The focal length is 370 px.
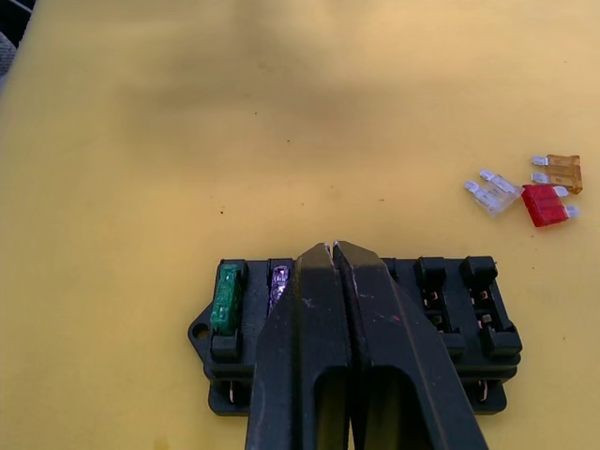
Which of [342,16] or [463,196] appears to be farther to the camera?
[342,16]

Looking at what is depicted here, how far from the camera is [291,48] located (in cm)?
21.3

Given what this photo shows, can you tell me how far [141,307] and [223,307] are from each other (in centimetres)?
4.3

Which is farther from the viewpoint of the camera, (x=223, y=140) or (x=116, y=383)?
(x=223, y=140)

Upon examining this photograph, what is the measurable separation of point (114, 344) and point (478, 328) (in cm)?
13.0

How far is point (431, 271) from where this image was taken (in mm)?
133

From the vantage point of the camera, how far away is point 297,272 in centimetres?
7.6

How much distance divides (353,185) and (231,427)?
0.109m

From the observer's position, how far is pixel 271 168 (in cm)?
17.4

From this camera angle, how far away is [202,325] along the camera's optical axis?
133mm

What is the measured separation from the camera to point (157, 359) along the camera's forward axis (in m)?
0.132

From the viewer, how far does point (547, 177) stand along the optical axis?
0.172 meters

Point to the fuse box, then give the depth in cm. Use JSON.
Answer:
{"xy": [470, 310], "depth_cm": 12.7}

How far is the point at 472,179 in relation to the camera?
173 millimetres

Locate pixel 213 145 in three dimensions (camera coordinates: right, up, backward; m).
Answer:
(-0.043, 0.038, -0.180)

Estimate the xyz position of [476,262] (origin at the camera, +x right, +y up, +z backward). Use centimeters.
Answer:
(6.2, -1.4, -13.0)

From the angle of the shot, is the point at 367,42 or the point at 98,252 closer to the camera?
the point at 98,252

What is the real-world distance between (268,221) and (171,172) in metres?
0.054
